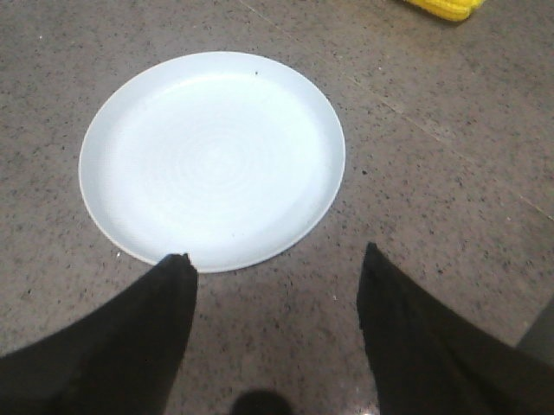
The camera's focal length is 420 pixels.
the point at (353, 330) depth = 258 mm
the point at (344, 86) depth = 350 mm
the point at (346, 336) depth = 257 mm
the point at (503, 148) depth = 320 mm
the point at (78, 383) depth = 65 mm
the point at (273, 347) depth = 254 mm
